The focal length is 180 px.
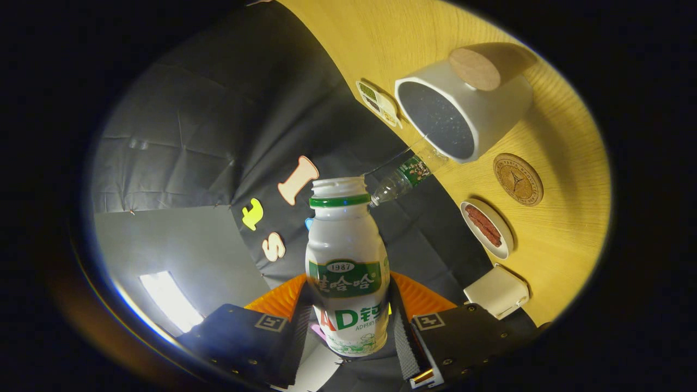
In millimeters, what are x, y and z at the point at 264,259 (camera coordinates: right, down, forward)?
(-612, 451, 1064)

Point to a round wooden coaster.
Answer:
(518, 179)

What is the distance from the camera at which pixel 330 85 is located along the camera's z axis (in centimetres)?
71.0

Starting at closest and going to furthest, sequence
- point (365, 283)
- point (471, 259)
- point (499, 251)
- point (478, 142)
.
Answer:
point (478, 142), point (365, 283), point (499, 251), point (471, 259)

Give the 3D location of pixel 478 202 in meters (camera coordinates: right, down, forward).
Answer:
(0.243, -0.001, 0.285)

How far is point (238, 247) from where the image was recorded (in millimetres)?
1192

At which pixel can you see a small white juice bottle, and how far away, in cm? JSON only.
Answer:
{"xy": [347, 272], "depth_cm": 9.5}

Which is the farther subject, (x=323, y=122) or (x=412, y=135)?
(x=323, y=122)

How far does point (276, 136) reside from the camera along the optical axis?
86.1 cm

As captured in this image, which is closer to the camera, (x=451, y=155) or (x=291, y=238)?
(x=451, y=155)

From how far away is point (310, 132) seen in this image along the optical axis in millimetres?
871

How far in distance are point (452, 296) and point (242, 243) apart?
1.461m

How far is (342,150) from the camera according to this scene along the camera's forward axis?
31.96 inches

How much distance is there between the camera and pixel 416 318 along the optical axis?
2.49 inches

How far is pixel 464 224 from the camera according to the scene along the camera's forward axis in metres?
0.596

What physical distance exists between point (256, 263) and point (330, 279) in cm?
130.9

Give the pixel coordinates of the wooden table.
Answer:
(566, 256)

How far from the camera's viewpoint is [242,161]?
89.3 cm

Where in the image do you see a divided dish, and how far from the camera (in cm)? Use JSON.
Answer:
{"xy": [379, 104], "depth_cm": 37.5}

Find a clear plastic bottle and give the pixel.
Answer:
[405, 177]

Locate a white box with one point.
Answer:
(497, 291)

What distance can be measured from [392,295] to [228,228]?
1528 millimetres

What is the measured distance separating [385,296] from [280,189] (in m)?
0.981
